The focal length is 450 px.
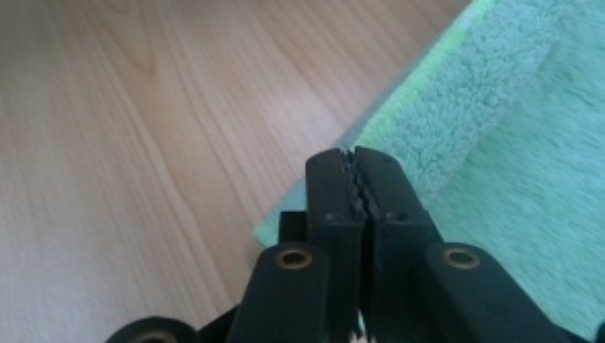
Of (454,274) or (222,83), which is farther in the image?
(222,83)

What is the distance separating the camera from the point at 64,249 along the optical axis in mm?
160

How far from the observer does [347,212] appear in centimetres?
8.2

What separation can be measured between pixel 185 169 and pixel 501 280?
0.428ft

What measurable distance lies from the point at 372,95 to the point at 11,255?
0.484ft

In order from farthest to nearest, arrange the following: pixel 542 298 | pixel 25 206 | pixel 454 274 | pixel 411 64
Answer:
pixel 411 64, pixel 25 206, pixel 542 298, pixel 454 274

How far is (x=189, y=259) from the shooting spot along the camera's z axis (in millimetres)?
157

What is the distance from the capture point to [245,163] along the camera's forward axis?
172mm

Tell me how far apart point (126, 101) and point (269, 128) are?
0.062 meters

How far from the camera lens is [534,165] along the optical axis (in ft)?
0.548

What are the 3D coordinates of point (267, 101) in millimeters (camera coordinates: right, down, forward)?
(-14, -29, 184)

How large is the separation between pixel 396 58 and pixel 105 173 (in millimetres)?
128

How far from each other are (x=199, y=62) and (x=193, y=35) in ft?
0.052

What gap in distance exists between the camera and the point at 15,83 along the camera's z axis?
0.632 feet

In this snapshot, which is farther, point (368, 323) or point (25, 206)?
point (25, 206)

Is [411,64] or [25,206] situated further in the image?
[411,64]

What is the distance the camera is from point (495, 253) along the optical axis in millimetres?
153

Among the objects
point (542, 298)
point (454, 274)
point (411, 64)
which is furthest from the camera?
point (411, 64)

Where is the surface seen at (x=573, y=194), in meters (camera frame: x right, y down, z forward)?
(0.099, 0.008, 0.161)

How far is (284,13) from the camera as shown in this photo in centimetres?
20.4

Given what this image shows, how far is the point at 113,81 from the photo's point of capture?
7.52 inches

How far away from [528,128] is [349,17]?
90 mm

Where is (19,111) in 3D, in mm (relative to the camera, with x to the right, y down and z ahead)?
(-118, -25, 186)
